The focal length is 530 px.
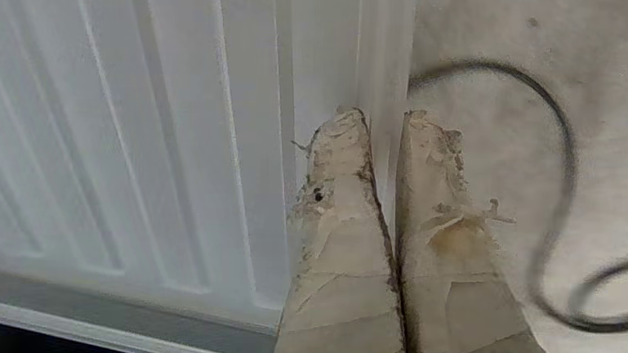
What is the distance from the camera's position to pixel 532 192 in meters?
0.467

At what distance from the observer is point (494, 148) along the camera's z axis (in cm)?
44.3

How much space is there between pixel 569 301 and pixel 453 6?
0.349 metres

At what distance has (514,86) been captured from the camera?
414mm

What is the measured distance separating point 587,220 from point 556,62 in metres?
0.170

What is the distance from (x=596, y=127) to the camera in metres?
0.434

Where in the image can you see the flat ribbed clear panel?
[57,70]

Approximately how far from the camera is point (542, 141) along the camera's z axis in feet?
1.444

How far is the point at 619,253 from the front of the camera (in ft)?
1.676

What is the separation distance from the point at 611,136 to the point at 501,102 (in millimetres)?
107

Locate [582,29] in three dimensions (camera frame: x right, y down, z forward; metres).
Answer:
(0.208, -0.113, 0.390)

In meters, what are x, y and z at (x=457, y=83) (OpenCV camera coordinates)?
(0.115, -0.074, 0.412)

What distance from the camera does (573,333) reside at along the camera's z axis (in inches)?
22.58

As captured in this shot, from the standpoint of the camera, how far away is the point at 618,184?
46.5cm

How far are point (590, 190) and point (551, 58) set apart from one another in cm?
14.1
